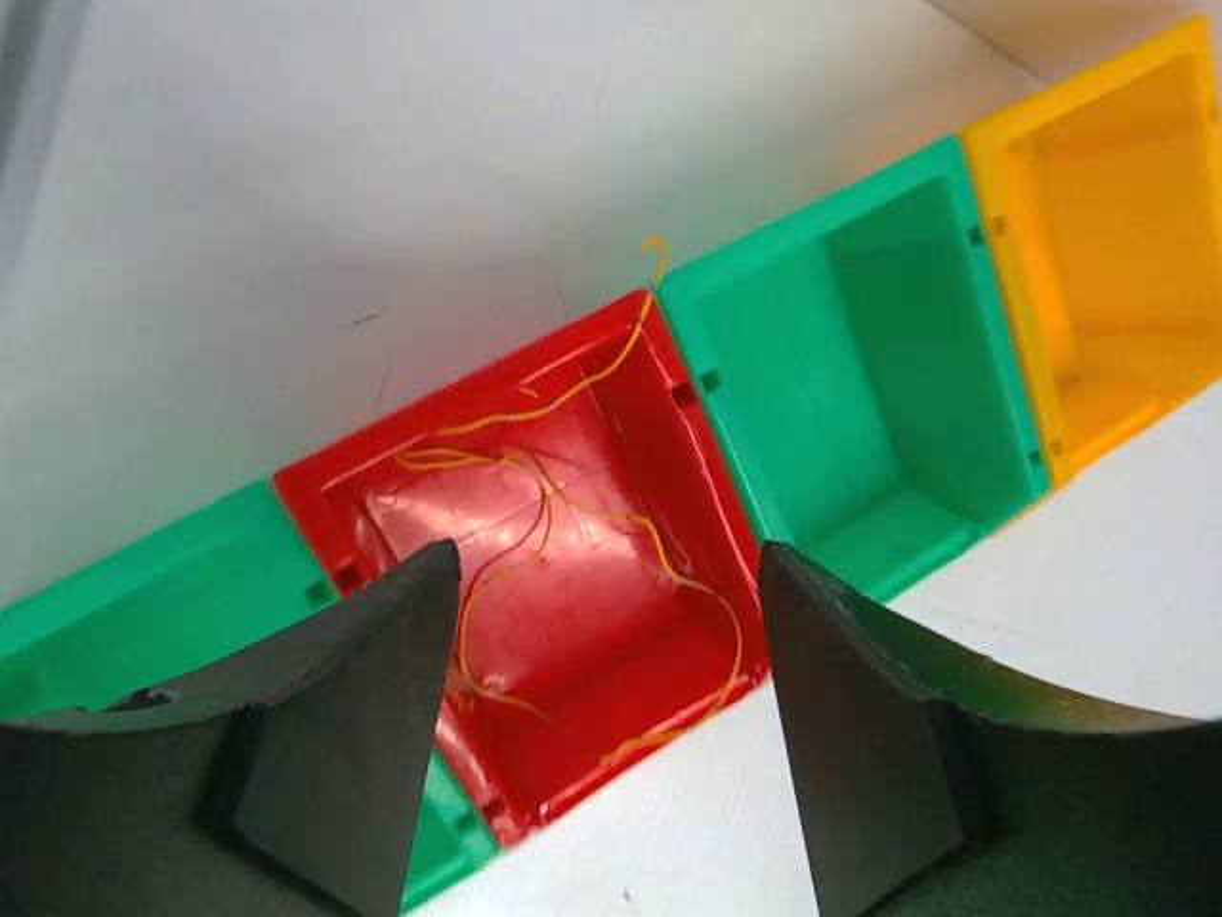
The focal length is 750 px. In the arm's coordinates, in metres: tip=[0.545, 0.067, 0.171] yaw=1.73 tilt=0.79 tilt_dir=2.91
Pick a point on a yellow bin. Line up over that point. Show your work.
Yellow bin: at (1096, 172)
Where the gripper would land: (463, 457)
Error right in the picture ≈ 0.275 m
Error up in the picture ≈ 0.117 m
Picture right, in the arm's axes = (cos(yaw), sin(yaw)) = (cos(1.73), sin(1.73)) = (-0.159, 0.987)
Picture up, in the arm's axes = (-sin(yaw), cos(yaw)) = (-0.987, -0.159)
Move = error right × picture right + error up × picture up = 0.275 × (-0.159, 0.987) + 0.117 × (-0.987, -0.159) = (-0.159, 0.253) m
Target = tip + move = (0.545, 0.067) + (-0.159, 0.253) = (0.386, 0.320) m
Distance to move = √((-0.159)² + 0.253²) = 0.299 m
Lined up before moving (within 0.02 m)? 0.299 ≥ 0.02, so no
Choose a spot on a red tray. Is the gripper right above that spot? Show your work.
Red tray: at (587, 635)
Where the gripper would land: (463, 457)
Error right in the picture ≈ 0.049 m
Error up in the picture ≈ -0.078 m
Picture right, in the arm's axes = (cos(yaw), sin(yaw)) = (cos(1.73), sin(1.73)) = (-0.159, 0.987)
Picture up, in the arm's axes = (-sin(yaw), cos(yaw)) = (-0.987, -0.159)
Move = error right × picture right + error up × picture up = 0.049 × (-0.159, 0.987) + (-0.078) × (-0.987, -0.159) = (0.069, 0.061) m
Target = tip + move = (0.545, 0.067) + (0.069, 0.061) = (0.614, 0.128) m
Distance to move = √(0.069² + 0.061²) = 0.092 m
Lined up (within 0.02 m)? 0.092 ≥ 0.02, so no
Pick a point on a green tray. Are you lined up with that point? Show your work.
Green tray: at (842, 333)
Where the gripper would land: (463, 457)
Error right in the picture ≈ 0.169 m
Error up in the picture ≈ 0.047 m
Picture right, in the arm's axes = (cos(yaw), sin(yaw)) = (cos(1.73), sin(1.73)) = (-0.159, 0.987)
Picture up, in the arm's axes = (-sin(yaw), cos(yaw)) = (-0.987, -0.159)
Move = error right × picture right + error up × picture up = 0.169 × (-0.159, 0.987) + 0.047 × (-0.987, -0.159) = (-0.073, 0.159) m
Target = tip + move = (0.545, 0.067) + (-0.073, 0.159) = (0.472, 0.226) m
Distance to move = √((-0.073)² + 0.159²) = 0.175 m
Lined up (within 0.02 m)? 0.175 ≥ 0.02, so no
